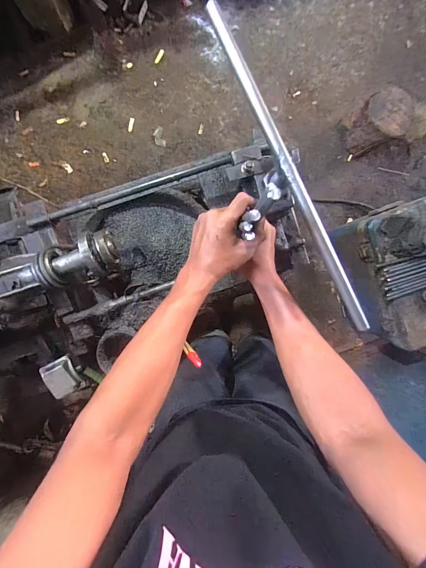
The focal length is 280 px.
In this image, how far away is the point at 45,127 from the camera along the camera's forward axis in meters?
1.23

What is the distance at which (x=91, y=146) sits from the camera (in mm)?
1245

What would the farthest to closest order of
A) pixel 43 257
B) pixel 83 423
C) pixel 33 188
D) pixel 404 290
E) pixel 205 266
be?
pixel 33 188 → pixel 404 290 → pixel 43 257 → pixel 205 266 → pixel 83 423

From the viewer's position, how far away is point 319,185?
4.454 feet

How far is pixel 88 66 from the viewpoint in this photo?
48.19 inches

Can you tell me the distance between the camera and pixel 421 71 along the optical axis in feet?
4.43

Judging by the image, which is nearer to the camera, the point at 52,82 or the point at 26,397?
the point at 52,82

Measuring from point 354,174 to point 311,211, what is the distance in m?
1.17

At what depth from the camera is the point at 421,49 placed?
1324mm

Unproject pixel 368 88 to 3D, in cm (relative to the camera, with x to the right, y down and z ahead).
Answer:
(71.6, -89.8, 130.5)

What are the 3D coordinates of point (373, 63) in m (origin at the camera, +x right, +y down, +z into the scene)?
(0.743, -1.019, 1.311)

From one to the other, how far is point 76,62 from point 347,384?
1.57 m

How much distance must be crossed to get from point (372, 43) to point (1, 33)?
1.62 m

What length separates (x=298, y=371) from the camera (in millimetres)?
369

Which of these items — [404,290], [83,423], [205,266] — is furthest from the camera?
[404,290]

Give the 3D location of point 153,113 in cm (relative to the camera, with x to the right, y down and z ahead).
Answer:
(-26.2, -75.0, 125.0)

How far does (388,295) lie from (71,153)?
1.40m

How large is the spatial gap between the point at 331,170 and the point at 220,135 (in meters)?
0.55

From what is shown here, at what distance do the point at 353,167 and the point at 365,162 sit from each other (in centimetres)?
5.8

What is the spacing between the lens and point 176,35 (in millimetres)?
1228

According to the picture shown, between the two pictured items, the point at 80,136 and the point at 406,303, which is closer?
the point at 406,303

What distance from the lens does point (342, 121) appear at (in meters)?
1.26

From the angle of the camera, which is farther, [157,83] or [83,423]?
[157,83]
